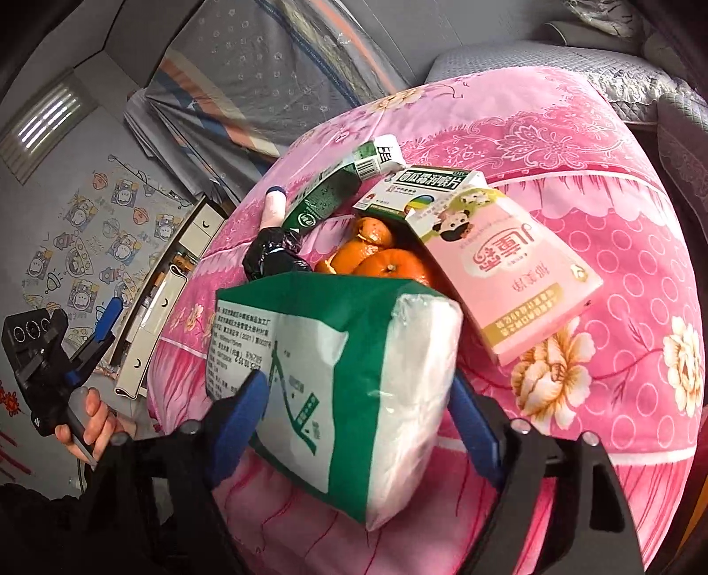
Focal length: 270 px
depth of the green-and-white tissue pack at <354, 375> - 0.084 m
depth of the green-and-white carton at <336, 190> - 0.255 m
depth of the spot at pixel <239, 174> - 1.866 m
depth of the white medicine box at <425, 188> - 0.186 m
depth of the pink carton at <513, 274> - 0.104 m
